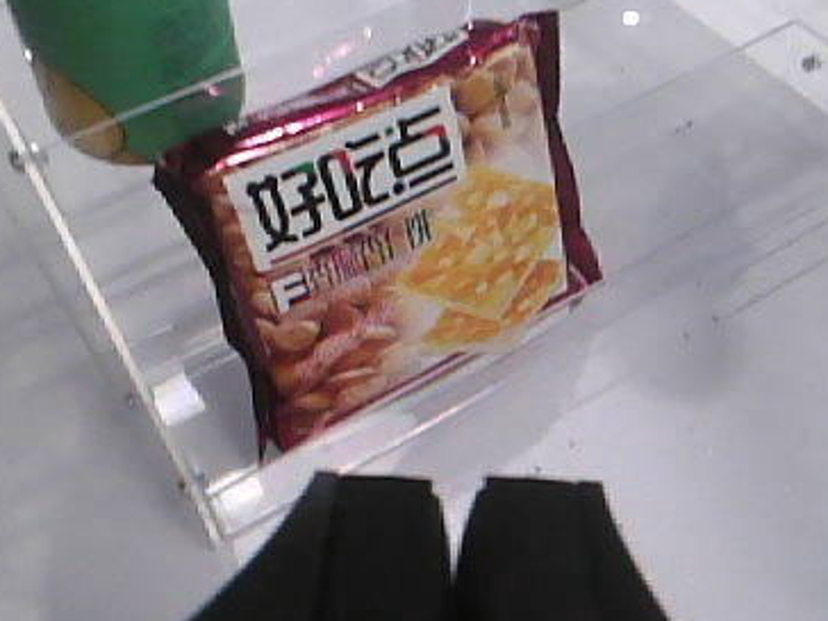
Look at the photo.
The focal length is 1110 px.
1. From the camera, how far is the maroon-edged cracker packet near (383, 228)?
Around 36.3 cm
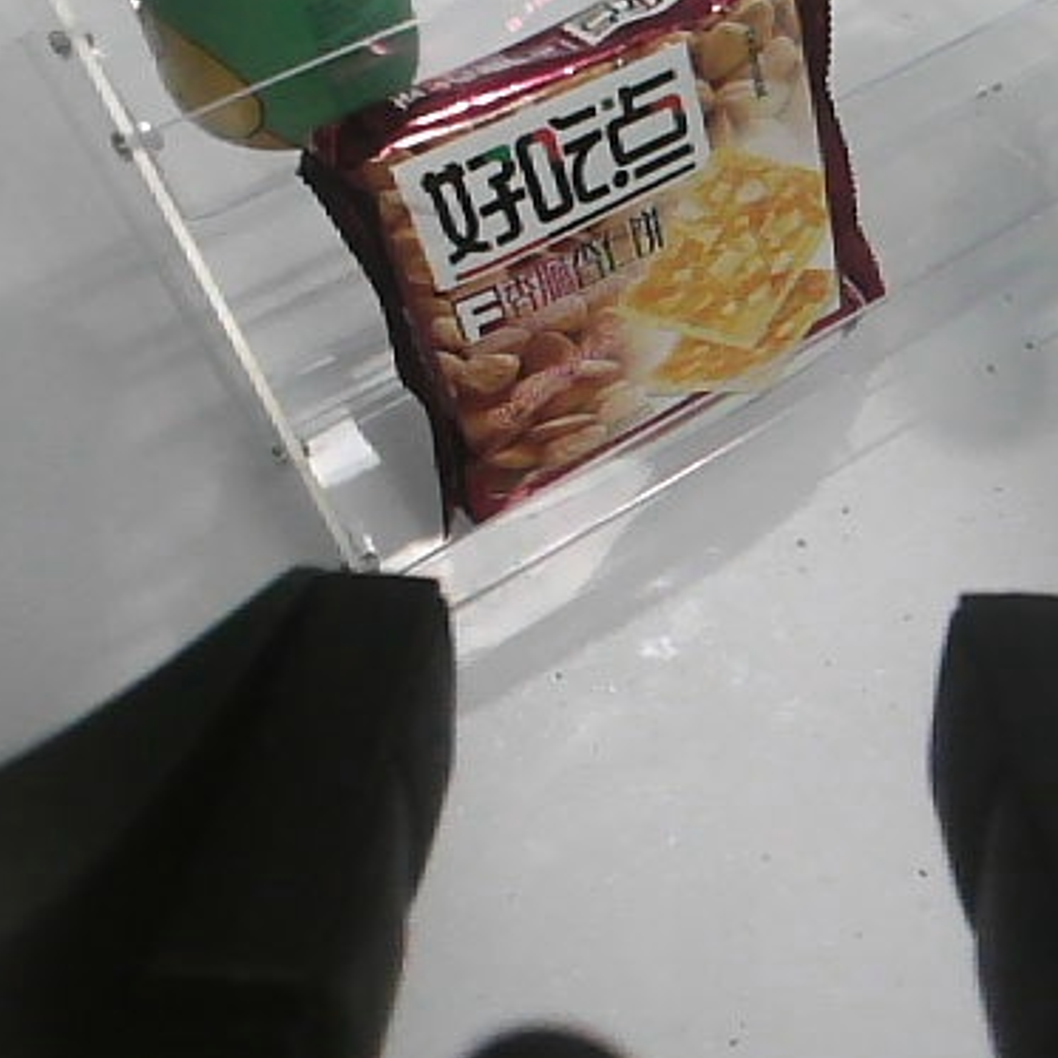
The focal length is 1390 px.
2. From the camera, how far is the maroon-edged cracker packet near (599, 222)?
Around 34.9 cm
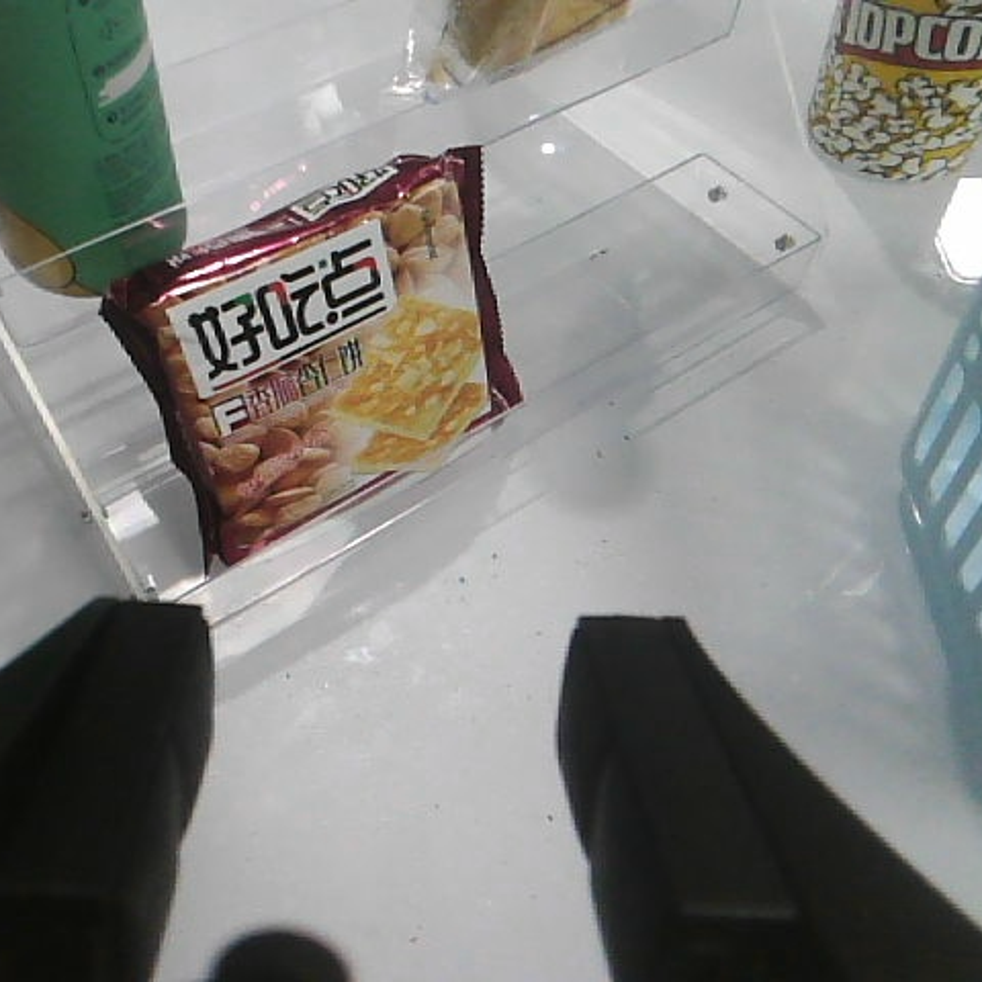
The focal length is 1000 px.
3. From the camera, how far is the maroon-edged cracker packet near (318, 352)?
Around 35.0 cm
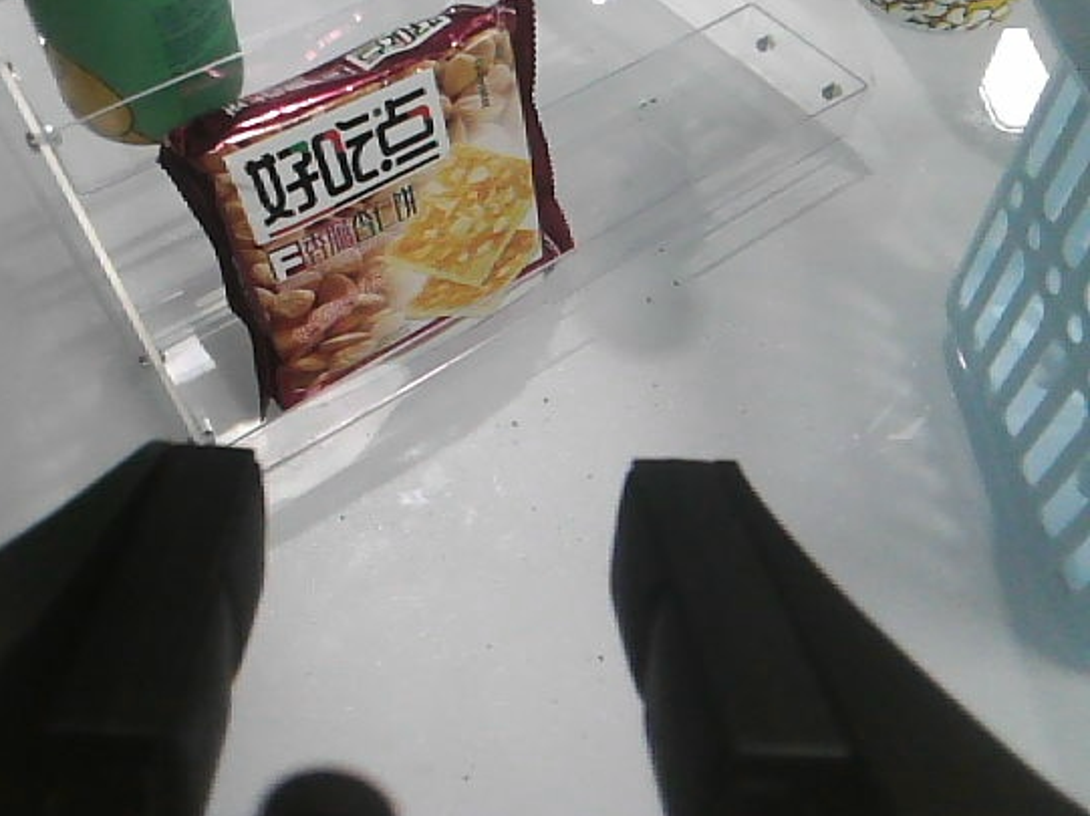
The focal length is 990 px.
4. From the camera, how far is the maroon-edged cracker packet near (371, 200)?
Around 35.0 cm
